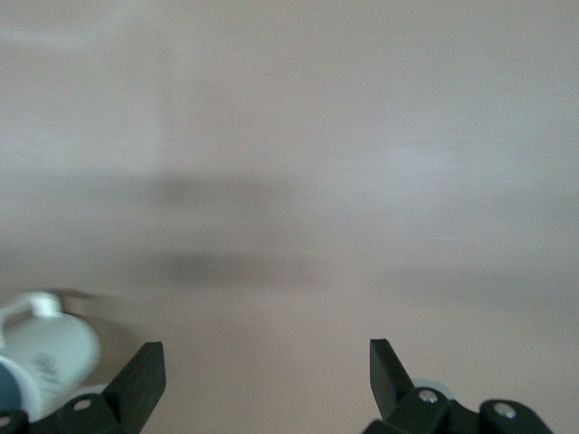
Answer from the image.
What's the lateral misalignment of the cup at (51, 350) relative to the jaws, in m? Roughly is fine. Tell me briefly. Approximately 0.20 m left.
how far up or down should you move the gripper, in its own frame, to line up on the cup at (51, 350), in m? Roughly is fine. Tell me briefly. 0.08 m down.
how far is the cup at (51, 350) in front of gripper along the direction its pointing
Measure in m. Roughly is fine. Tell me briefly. 0.14 m along the approach axis.
